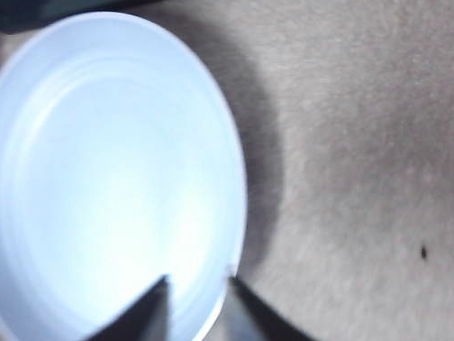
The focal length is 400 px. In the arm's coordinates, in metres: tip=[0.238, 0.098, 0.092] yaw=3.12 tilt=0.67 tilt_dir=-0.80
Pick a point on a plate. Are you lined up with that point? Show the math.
Plate: at (104, 171)
Spot straight below the gripper: (283, 280)
Error right in the picture ≈ -0.106 m
Error up in the picture ≈ 0.059 m
Picture right, in the arm's axes = (cos(yaw), sin(yaw)) = (cos(3.12), sin(3.12)) = (-1.000, 0.022)
Picture up, in the arm's axes = (-sin(yaw), cos(yaw)) = (-0.022, -1.000)
Move = error right × picture right + error up × picture up = -0.106 × (-1.000, 0.022) + 0.059 × (-0.022, -1.000) = (0.105, -0.061) m
Goal = tip + move = (0.238, 0.098) + (0.105, -0.061) = (0.343, 0.037) m
Length of the move = √(0.105² + (-0.061)²) = 0.121 m
Lined up (within 0.02 m)? 0.121 ≥ 0.02, so no
